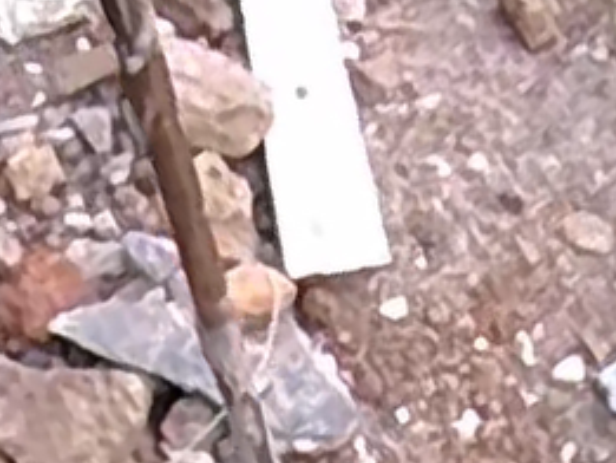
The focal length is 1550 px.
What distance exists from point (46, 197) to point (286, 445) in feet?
0.53

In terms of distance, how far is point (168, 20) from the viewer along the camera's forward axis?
745mm

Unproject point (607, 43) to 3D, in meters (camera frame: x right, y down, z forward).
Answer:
(0.158, -0.099, 0.834)

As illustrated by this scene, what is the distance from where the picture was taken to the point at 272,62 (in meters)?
0.74

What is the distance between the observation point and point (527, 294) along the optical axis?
2.404 ft

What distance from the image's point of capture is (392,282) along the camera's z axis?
71.4 centimetres

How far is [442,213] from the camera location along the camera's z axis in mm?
735

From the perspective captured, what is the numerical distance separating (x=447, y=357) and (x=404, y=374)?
0.02m

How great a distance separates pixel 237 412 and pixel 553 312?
395 mm

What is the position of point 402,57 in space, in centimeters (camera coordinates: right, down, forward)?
(4.7, -8.6, 78.1)

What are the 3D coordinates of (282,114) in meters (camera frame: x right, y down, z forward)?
(-0.012, -0.054, 0.725)

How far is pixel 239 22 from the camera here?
76.4cm

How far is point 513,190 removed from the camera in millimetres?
751

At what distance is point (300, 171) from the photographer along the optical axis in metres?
0.71

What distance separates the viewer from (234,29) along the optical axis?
76.2 cm

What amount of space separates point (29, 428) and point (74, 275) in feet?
0.23
